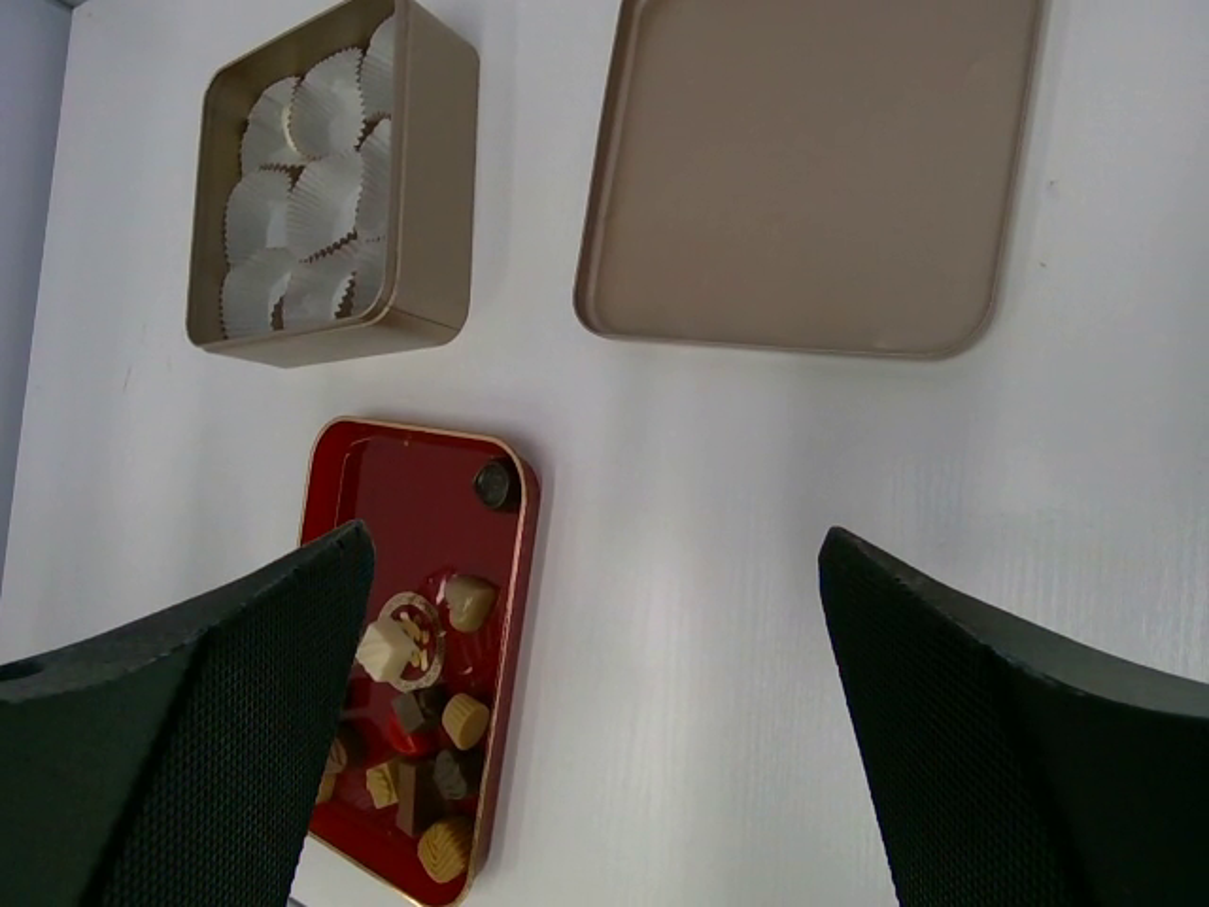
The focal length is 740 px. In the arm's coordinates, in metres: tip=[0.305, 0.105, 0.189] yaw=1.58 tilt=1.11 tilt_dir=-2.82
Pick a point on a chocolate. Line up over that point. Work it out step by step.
Chocolate: pixel (456, 770)
Where the gripper would land: (837, 552)
Error right in the picture ~ -0.187 m
Error up in the picture ~ -0.107 m
Picture right, in the arm's axes = (cos(yaw), sin(yaw)) = (cos(1.58), sin(1.58)) = (-0.009, 1.000)
Picture up, in the arm's axes = (-sin(yaw), cos(yaw)) = (-1.000, -0.009)
Move = error right * picture right + error up * picture up = -0.187 * (-0.009, 1.000) + (-0.107) * (-1.000, -0.009) = (0.109, -0.186) m
Goal = tip + move = (0.305, 0.105) + (0.109, -0.186) = (0.414, -0.081) m
Length of the move = sqrt(0.109**2 + (-0.186)**2) = 0.216 m
Already lined up (within 0.02 m)? 0.216 >= 0.02, so no
